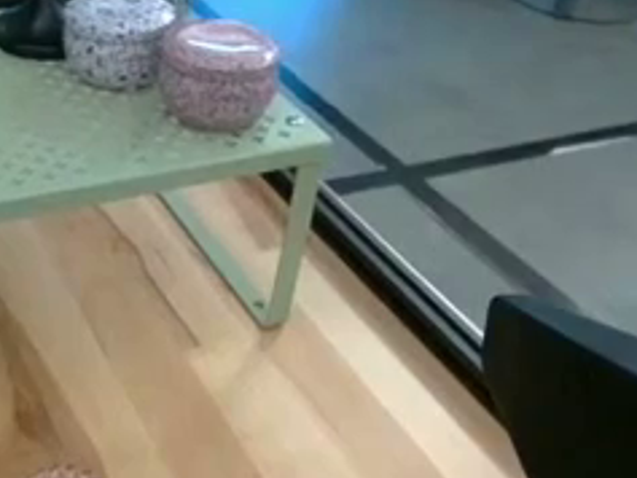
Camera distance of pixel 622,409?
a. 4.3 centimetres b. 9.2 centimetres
b. 9.2 centimetres
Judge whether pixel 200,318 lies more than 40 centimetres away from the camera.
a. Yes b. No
a. Yes
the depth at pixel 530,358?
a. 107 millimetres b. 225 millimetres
a. 107 millimetres
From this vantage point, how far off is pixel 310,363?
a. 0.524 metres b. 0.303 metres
a. 0.524 metres
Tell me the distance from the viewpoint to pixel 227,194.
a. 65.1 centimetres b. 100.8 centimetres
a. 65.1 centimetres
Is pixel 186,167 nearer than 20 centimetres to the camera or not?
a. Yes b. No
b. No
